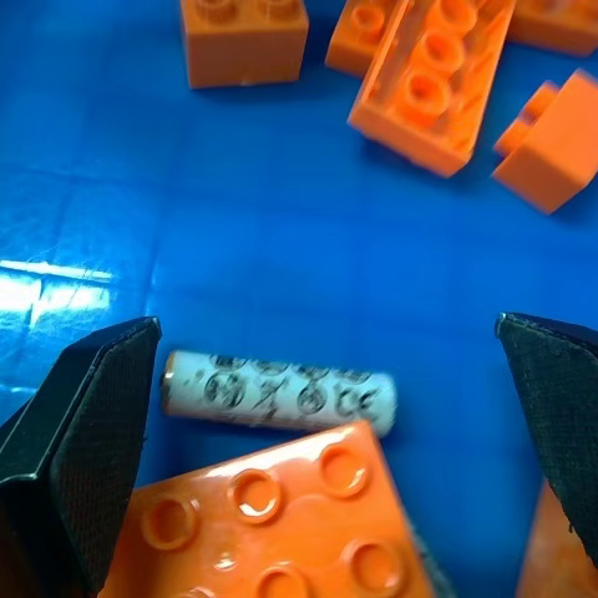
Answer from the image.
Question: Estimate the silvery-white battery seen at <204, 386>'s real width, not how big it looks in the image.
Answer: The width of the silvery-white battery seen at <204, 386> is 13 mm.

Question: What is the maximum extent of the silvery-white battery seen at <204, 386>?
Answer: Physically, the silvery-white battery seen at <204, 386> is about 47 mm in length.

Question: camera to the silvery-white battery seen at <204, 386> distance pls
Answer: The picture puts the silvery-white battery seen at <204, 386> at a depth of 98 mm.

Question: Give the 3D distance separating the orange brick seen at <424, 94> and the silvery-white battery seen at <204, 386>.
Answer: The segment joining the orange brick seen at <424, 94> and the silvery-white battery seen at <204, 386> has a length of 94 mm.

